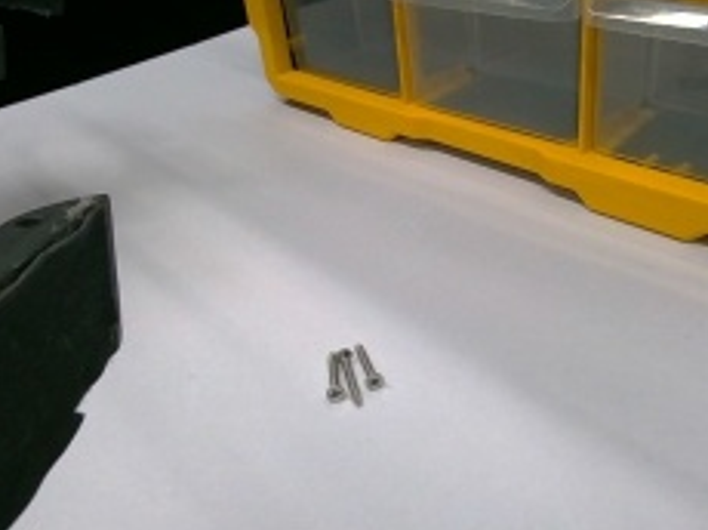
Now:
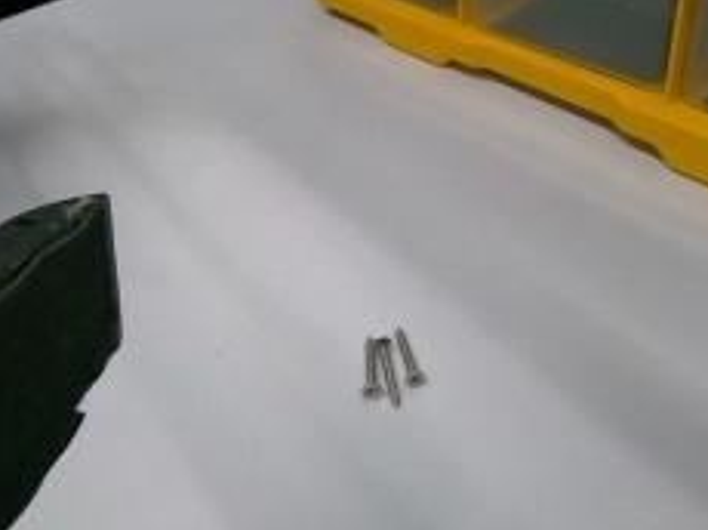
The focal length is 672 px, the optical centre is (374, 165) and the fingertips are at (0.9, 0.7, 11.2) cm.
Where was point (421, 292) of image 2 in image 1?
[378, 316]
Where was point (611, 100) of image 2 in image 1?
[535, 154]
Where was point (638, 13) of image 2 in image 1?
[554, 88]
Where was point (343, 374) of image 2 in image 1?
[308, 384]
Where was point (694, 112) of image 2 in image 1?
[605, 159]
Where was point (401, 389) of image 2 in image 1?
[362, 392]
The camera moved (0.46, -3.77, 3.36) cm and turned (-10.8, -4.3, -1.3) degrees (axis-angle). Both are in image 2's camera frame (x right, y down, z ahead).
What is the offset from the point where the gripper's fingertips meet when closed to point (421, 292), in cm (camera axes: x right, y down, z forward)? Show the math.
In image 1: (378, 316)
Lens distortion: small
Corrected for the turn = (378, 316) rotated by (10.8, 4.3, 1.3) degrees = (426, 188)
Disparity in y = 188 - 292 = -104 px
Pixels from centre = 188 - 165 = 23 px
Depth = (focal length × move down - pixels from centre × move ahead) / disparity = (672 × (-3.77) - 23 × 3.36) / (-104) = (-2533.44 - 77.28) / (-104) = -2610.72 / (-104) = 25.1 cm
Right of the camera = (x - centre x) × depth / focal length = (421 - 374) × 25.1 / 672 = 1.8 cm
Down from the camera = (y - centre y) × depth / focal length = (292 - 165) × 25.1 / 672 = 4.7 cm
From the fingertips = (right, down, depth) - fingertips = (1.8, 4.7, 25.1) - (0.9, 0.7, 11.2) = (0.9, 4.0, 13.9) cm
Between the fingers? no
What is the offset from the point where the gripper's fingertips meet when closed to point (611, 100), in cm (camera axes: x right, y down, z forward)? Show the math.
In image 1: (535, 154)
Lens distortion: small
Corrected for the turn = (535, 154) rotated by (10.8, 4.3, 1.3) degrees = (595, 28)
Disparity in y = 28 - 100 = -72 px
Pixels from centre = 28 - 165 = -137 px
Depth = (focal length × move down - pixels from centre × move ahead) / disparity = (672 × (-3.77) - (-137) × 3.36) / (-72) = (-2533.44 - (-460.32)) / (-72) = -2073.12 / (-72) = 28.8 cm
Right of the camera = (x - centre x) × depth / focal length = (611 - 374) × 28.8 / 672 = 10.2 cm
Down from the camera = (y - centre y) × depth / focal length = (100 - 165) × 28.8 / 672 = -2.8 cm
From the fingertips = (right, down, depth) - fingertips = (10.2, -2.8, 28.8) - (0.9, 0.7, 11.2) = (9.3, -3.5, 17.6) cm
Between the fingers? no
